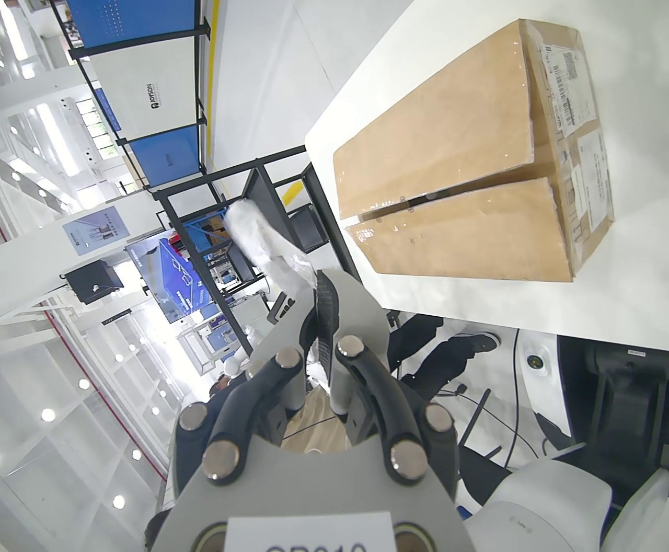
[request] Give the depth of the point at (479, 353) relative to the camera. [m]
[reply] 1.515 m.
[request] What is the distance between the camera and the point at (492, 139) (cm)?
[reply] About 21.9 cm from the camera.
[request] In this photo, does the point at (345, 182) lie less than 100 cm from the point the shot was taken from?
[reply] yes
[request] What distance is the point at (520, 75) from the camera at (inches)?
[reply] Close to 7.4 in.
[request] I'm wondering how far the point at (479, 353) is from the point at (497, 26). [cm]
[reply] I get 162.2 cm.
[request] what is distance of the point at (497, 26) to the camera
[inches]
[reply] It's about 11.8 in away.
